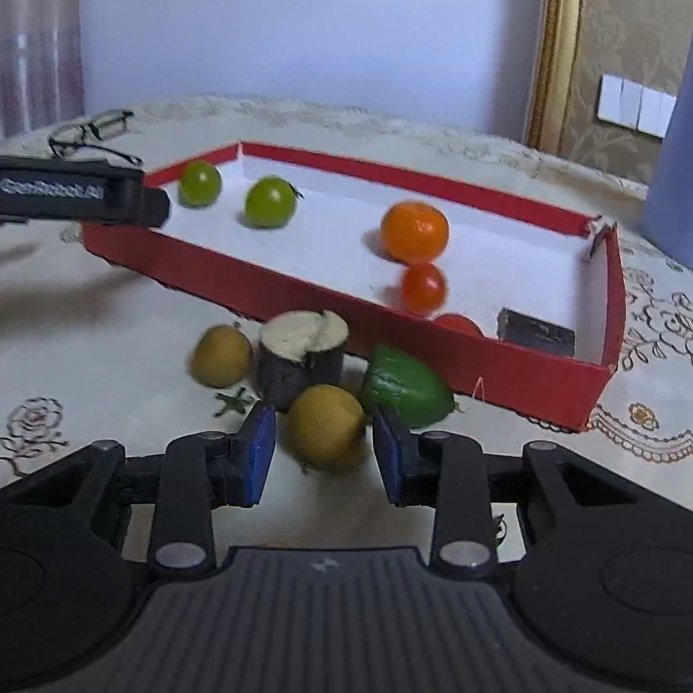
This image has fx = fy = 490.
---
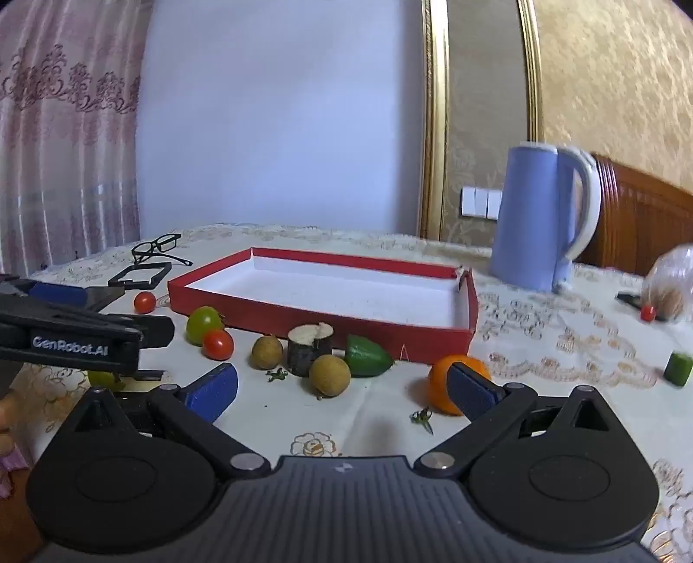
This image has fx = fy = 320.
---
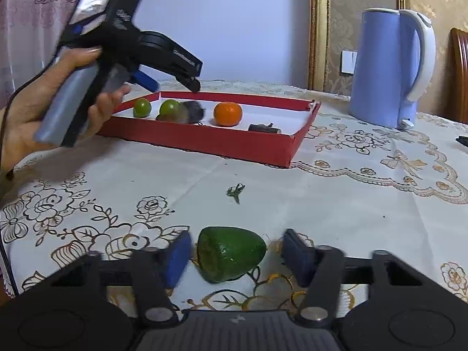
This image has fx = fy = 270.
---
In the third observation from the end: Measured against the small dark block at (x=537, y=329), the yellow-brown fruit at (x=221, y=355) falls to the left in the image.
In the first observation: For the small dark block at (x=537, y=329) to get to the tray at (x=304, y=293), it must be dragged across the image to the left.
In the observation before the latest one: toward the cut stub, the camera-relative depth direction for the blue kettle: closer
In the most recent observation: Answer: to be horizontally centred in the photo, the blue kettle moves left.
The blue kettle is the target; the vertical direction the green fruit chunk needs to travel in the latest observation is up.
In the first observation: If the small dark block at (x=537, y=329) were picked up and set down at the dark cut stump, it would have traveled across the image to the left.
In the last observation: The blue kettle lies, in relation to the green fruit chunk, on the right side of it in the image.
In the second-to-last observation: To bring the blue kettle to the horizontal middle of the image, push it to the left.
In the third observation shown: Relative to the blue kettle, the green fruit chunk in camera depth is closer.
